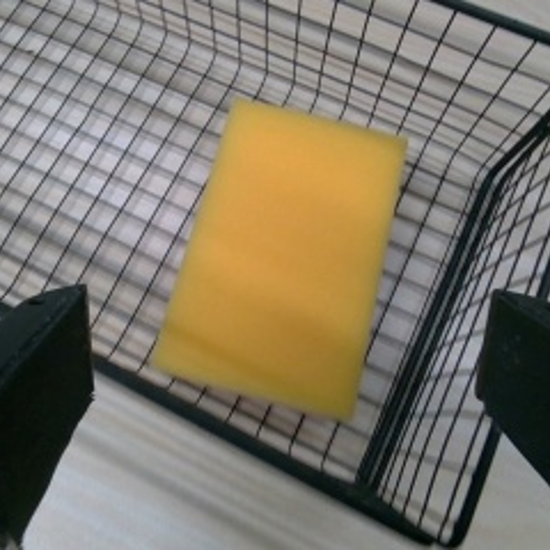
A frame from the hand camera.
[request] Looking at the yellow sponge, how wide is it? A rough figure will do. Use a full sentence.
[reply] To grasp the yellow sponge, the gripper must open about 7 centimetres.
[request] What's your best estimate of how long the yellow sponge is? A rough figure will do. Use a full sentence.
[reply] The estimated length of the yellow sponge is 10 centimetres.
